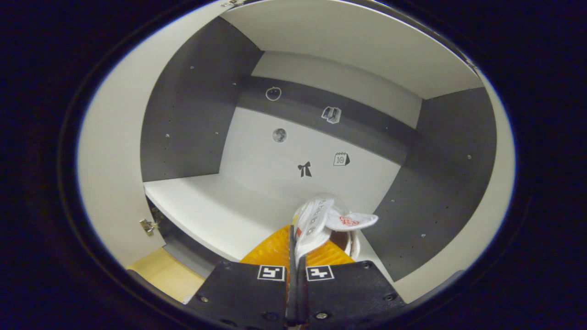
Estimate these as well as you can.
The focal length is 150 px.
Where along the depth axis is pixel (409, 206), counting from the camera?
about 0.214 m

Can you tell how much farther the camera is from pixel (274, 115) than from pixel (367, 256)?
about 0.136 m

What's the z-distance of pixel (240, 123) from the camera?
about 0.388 m

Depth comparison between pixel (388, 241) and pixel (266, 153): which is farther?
pixel (266, 153)

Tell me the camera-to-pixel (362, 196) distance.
about 0.363 m

